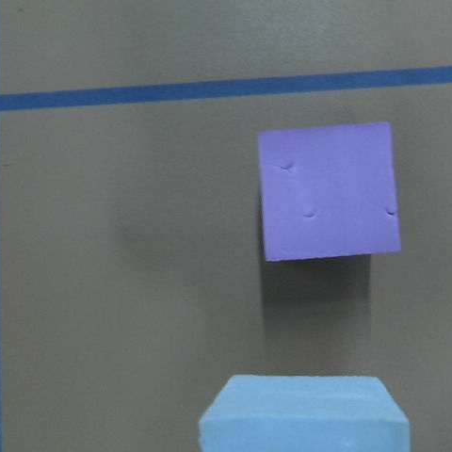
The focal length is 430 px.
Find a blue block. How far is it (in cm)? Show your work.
Pixel: (260, 413)
Edge pixels: (204, 413), (403, 413)
Span in the image = 403 − 204 = 199 px
Physical span ≈ 6.0 cm
Depth = focal length × physical span / span in the image = 430 × 6.0 / 199 = 13.0 cm
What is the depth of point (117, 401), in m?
0.25
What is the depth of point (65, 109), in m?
0.26
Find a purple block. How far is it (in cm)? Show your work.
Pixel: (329, 202)
Edge pixels: (262, 196), (393, 186)
Span in the image = √((393 − 262)² + (196 − 186)²) = 131 px
Physical span ≈ 5.8 cm
Depth = focal length × physical span / span in the image = 430 × 5.8 / 131 = 19.0 cm
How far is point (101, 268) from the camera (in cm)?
25.3
